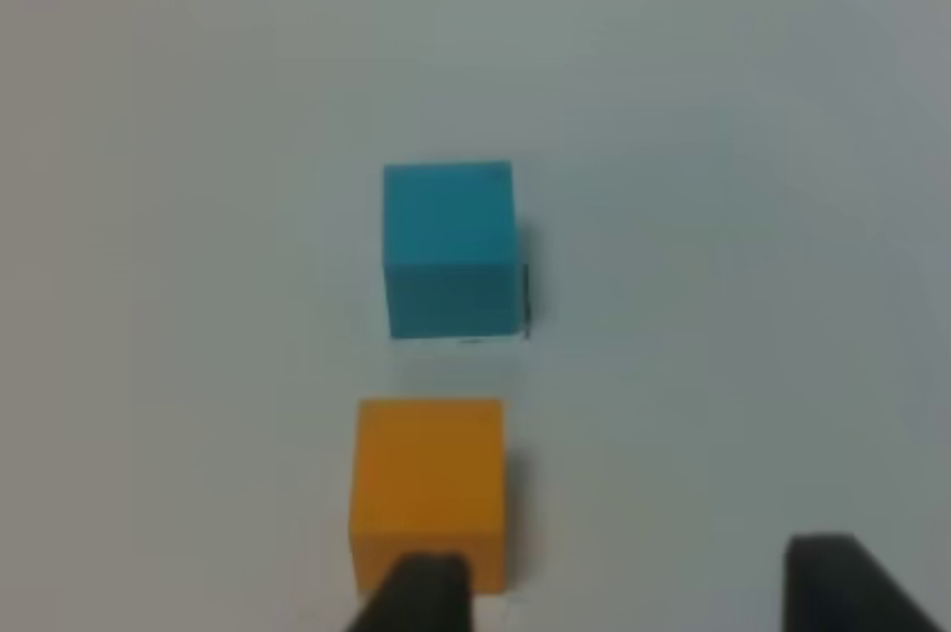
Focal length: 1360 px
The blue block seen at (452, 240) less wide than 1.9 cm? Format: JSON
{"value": false}
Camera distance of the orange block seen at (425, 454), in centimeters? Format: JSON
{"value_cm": 36.1}
